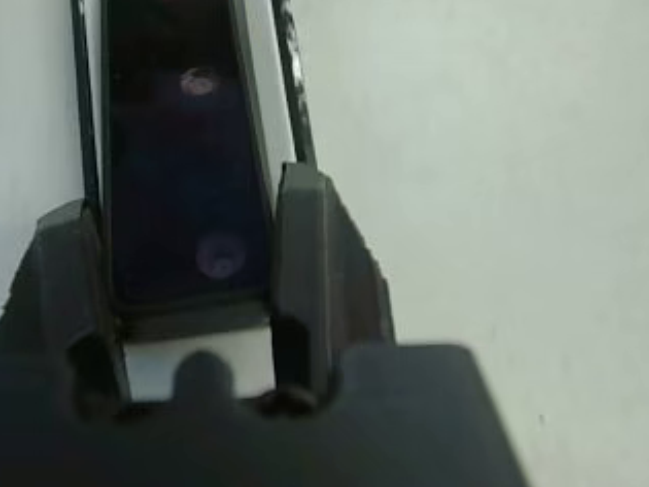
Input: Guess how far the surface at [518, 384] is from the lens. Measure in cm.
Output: 14.7 centimetres.
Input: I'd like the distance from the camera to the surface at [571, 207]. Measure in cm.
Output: 15.9 centimetres.
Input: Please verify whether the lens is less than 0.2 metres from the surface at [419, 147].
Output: Yes.
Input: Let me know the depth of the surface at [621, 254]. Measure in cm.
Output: 15.8 centimetres.
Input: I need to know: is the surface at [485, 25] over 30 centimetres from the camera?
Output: No.
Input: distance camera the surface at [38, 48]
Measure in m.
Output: 0.148 metres.
